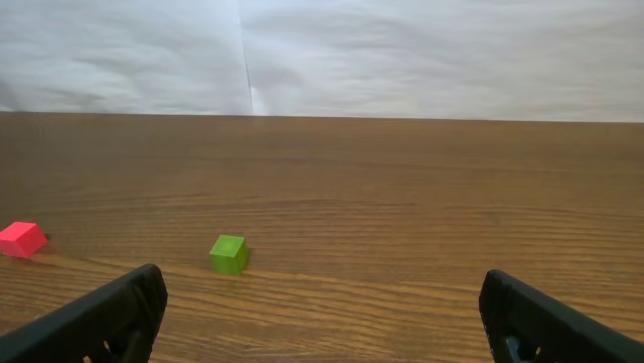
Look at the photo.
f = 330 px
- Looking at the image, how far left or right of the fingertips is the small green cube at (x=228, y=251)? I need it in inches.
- 3.6 inches to the left
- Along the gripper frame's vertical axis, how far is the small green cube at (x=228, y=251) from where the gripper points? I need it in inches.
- 5.2 inches down
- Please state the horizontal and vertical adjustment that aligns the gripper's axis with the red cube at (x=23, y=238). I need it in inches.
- 12.4 inches to the left and 5.4 inches down
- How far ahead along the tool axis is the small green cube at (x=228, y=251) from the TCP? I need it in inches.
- about 6.8 inches
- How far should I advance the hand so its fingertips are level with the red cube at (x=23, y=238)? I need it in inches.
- about 7.8 inches
